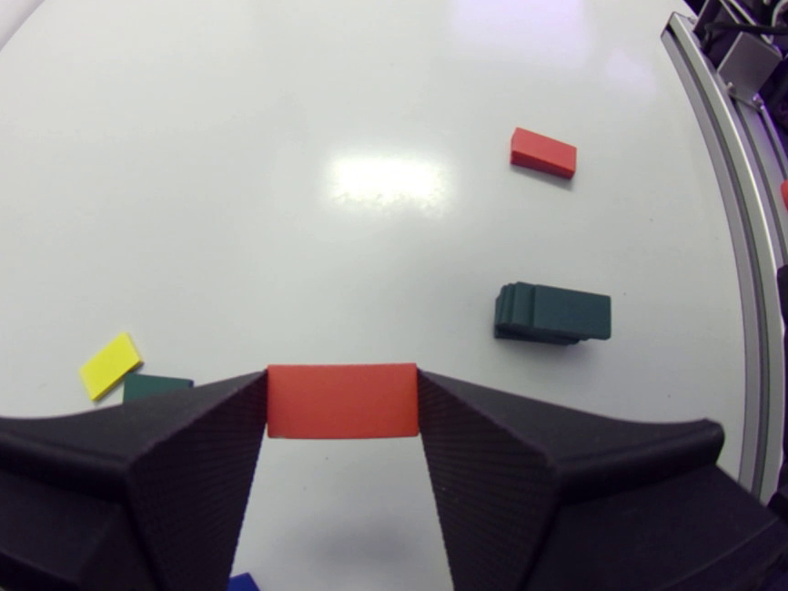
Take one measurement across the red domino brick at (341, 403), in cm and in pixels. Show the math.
Actual span ≈ 2.7 cm
Endpoints: (341, 364), (342, 439)
Apparent span = √((342 - 341)² + (439 - 364)²) = 75 px
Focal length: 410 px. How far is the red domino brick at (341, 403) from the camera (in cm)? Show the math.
Depth = focal length · actual span / apparent span = 410 · 2.7 / 75 = 14.8 cm
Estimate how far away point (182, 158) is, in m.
0.259
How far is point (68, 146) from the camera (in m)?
0.284
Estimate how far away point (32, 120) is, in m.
0.310
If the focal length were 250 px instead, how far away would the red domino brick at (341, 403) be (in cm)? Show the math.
Depth = focal length · actual span / apparent span = 250 · 2.7 / 75 = 9.0 cm
